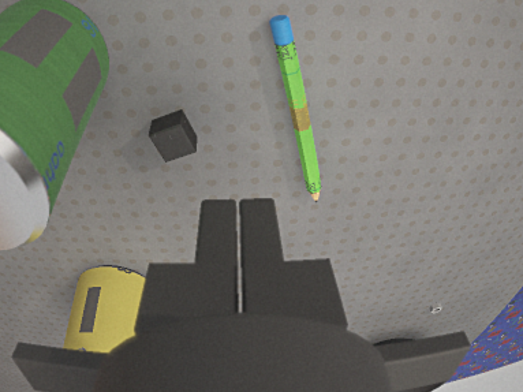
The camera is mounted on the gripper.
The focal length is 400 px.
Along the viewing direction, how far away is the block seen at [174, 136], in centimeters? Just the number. 21.7
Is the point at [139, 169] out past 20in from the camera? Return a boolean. False
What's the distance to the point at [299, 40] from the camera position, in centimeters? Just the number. 20.0
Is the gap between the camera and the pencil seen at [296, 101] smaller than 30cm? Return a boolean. True
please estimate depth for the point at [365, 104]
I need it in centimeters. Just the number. 23.3
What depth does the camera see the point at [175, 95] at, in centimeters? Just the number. 21.8
